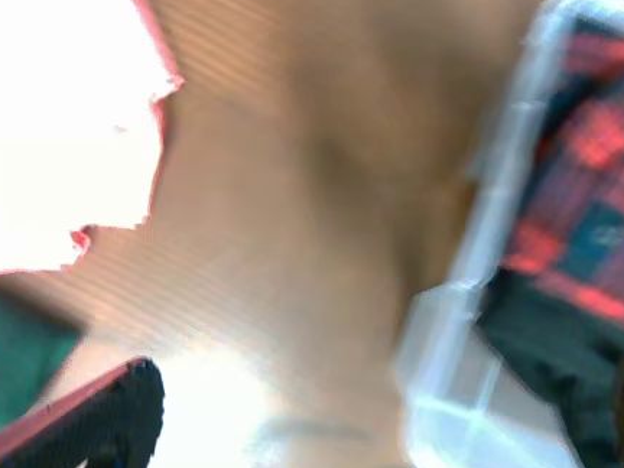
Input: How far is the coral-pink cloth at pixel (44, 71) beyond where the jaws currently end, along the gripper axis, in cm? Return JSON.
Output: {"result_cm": 23.1}
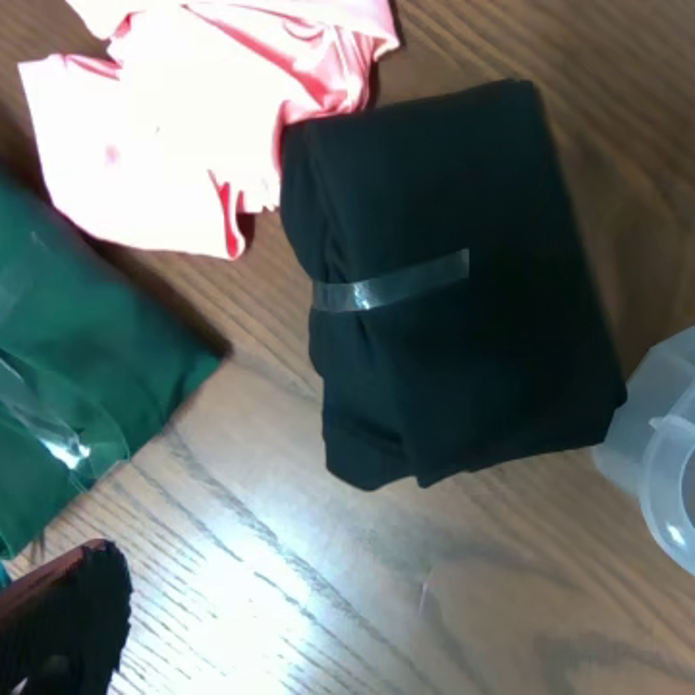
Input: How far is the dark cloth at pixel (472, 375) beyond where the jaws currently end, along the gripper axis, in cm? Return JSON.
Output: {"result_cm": 16.7}
